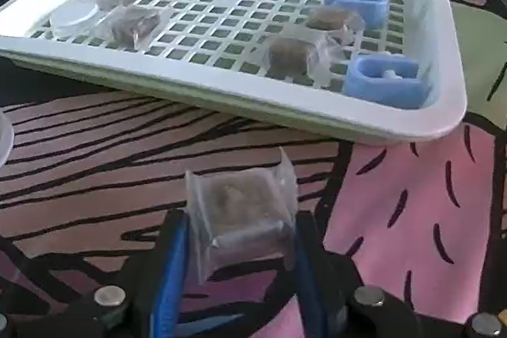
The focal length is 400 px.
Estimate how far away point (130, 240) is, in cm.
15.6
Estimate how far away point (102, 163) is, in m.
0.189
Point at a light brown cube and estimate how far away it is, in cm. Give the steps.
Location: (242, 215)
Endpoints: (231, 171), (252, 260)
Span in the image = √((252 − 231)² + (260 − 171)²) = 91 px
Actual span ≈ 2.9 cm
Depth = focal length × actual span / span in the image = 400 × 2.9 / 91 = 12.7 cm
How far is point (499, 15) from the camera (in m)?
0.291
